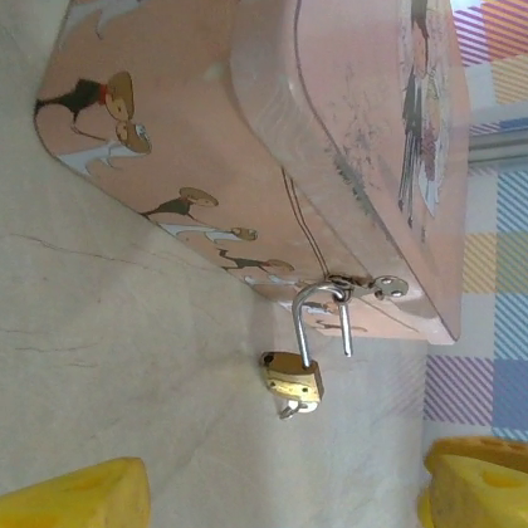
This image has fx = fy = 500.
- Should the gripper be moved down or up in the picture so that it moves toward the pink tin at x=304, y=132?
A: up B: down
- A
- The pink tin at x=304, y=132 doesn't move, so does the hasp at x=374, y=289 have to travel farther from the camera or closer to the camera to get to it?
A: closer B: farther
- A
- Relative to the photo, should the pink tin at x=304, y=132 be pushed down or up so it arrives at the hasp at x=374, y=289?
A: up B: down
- B
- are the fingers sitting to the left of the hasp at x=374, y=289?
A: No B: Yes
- B
